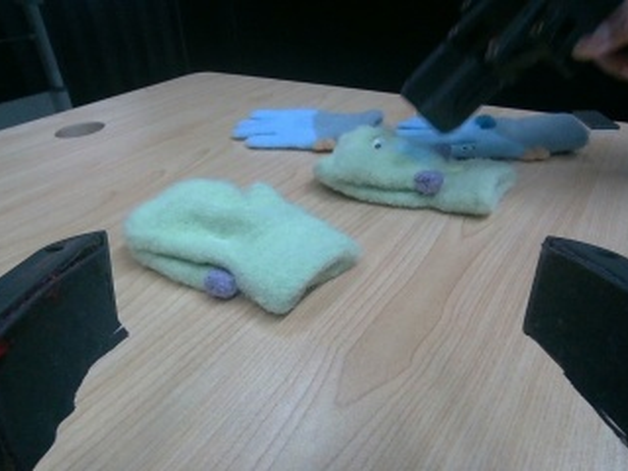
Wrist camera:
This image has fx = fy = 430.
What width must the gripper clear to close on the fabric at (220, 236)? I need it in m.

roughly 0.107 m

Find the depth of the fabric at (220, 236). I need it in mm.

Its depth is about 217 mm.

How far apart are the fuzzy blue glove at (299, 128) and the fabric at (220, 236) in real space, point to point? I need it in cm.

Straight line: 18.1 cm.

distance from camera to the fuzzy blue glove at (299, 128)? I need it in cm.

Estimated at 36.7 cm.

